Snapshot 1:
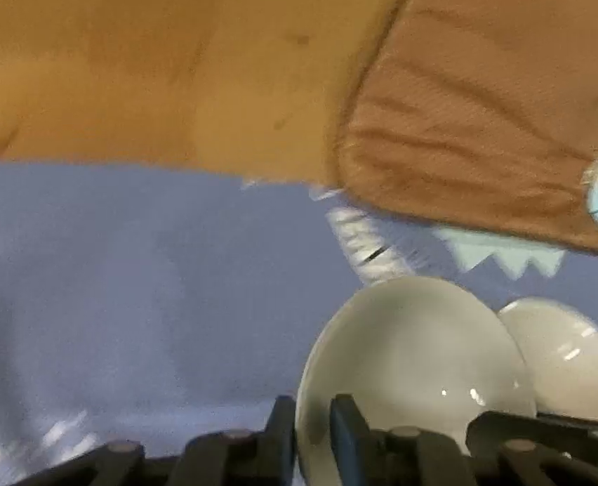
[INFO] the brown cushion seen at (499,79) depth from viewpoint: 47.4 centimetres
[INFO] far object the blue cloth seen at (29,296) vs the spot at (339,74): The spot at (339,74)
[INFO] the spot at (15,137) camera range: 36.5 centimetres
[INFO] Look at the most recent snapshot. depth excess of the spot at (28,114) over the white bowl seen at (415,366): 20.9 centimetres
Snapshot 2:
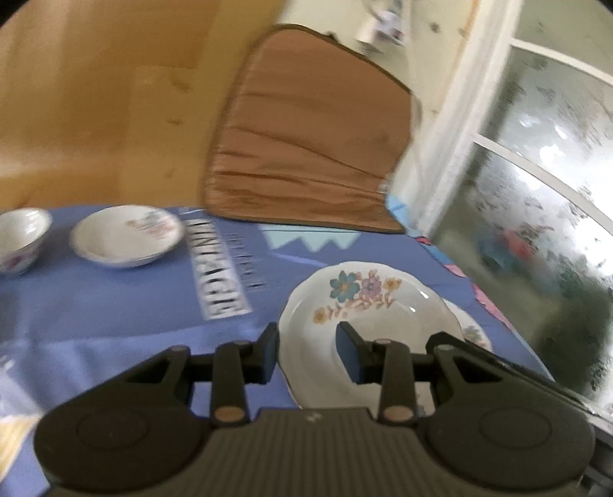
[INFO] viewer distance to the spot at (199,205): 38.2 centimetres
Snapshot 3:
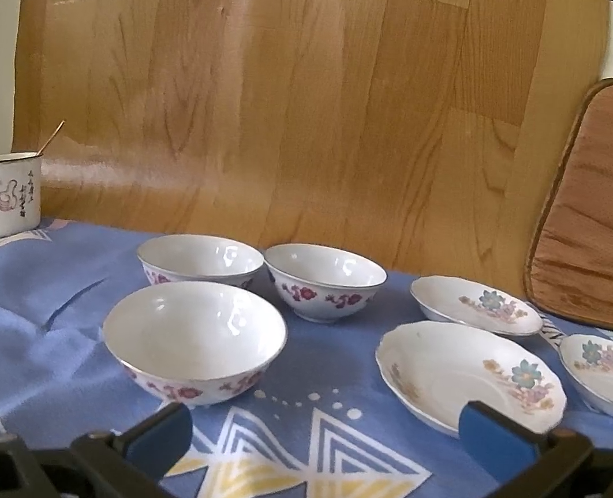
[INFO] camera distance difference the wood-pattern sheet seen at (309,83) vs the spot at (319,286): 18.3 centimetres
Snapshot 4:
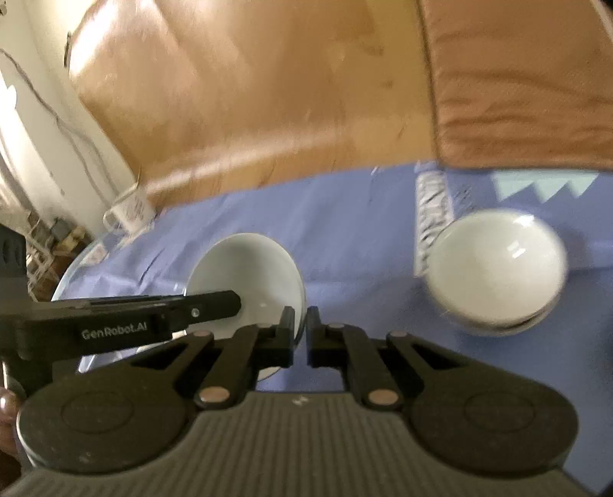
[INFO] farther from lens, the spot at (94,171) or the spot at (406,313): The spot at (94,171)
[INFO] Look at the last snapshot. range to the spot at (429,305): 18.4 centimetres
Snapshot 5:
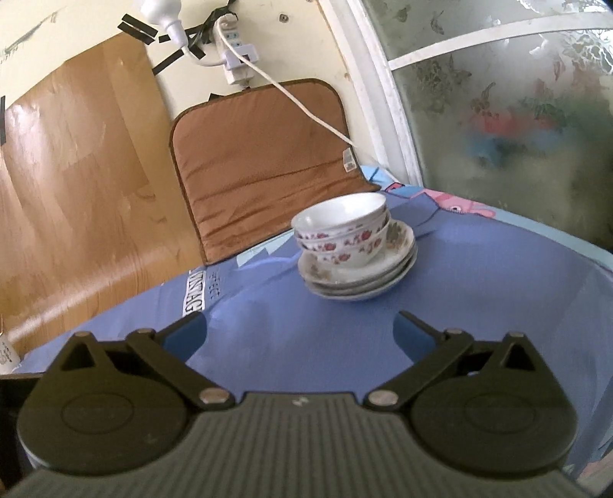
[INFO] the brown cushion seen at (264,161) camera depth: 54.5 centimetres
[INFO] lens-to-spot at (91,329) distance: 40.7 centimetres
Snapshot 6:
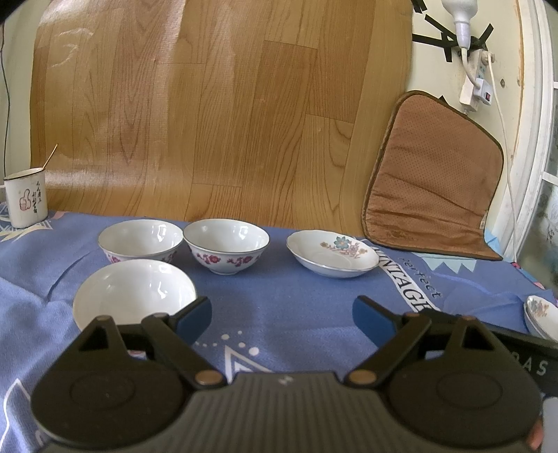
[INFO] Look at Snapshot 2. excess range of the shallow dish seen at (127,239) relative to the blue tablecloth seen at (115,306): 7.1 centimetres
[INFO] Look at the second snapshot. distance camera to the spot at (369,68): 38.4 centimetres
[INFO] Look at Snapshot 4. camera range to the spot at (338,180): 38.3 centimetres
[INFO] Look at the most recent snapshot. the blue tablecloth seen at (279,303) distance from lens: 23.0 centimetres
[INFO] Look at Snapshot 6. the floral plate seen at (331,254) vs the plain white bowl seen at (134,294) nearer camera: The plain white bowl
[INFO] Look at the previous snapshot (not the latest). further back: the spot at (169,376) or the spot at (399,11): The spot at (399,11)
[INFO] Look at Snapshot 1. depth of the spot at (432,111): 48.0 centimetres
